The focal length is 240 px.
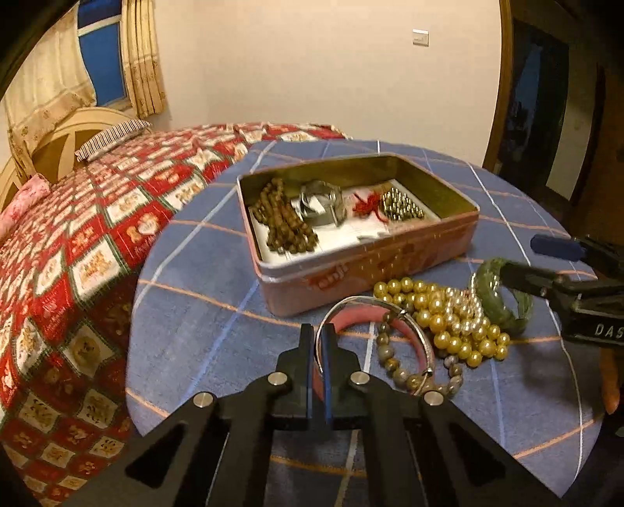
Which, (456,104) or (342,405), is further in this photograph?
(456,104)

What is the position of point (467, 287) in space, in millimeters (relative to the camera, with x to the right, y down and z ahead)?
(128, 16, 171)

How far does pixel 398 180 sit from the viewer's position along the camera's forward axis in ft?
0.94

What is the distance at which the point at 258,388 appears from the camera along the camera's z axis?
0.224ft

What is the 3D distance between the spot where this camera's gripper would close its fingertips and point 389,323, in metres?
0.05

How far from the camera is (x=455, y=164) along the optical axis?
1.186 feet

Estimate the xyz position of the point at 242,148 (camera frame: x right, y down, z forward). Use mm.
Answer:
(-138, -233, 407)

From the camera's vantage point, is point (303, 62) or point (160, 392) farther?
point (303, 62)

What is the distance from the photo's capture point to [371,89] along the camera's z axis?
1.06 m

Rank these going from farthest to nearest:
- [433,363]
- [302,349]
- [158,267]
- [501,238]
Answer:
[501,238], [158,267], [433,363], [302,349]

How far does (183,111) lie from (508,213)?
8.298 ft

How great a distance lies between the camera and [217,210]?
10.00 inches

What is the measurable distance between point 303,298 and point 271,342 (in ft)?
0.11

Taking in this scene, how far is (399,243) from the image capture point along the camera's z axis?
0.15 metres

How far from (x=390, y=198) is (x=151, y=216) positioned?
1.042ft

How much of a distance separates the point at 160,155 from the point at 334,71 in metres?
1.15

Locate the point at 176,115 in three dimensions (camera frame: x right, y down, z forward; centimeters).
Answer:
(-130.2, -145.0, 164.2)

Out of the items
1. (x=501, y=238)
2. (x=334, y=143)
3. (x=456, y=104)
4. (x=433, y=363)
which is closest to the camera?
(x=433, y=363)

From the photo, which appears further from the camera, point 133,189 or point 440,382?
point 133,189

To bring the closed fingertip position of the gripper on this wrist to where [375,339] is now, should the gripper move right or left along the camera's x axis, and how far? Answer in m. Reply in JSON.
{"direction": "right", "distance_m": 0.040}

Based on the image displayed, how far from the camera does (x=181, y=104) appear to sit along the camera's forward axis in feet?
5.30

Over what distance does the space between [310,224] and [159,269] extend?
0.15 meters

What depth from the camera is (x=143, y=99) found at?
1209 mm

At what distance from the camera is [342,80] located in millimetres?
1096

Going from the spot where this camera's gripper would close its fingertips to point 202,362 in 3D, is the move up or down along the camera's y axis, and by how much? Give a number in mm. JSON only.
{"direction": "down", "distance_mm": 22}

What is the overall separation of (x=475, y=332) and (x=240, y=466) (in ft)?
0.48

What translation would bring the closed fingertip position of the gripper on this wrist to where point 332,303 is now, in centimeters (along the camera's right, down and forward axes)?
(1.3, -1.0, 3.7)
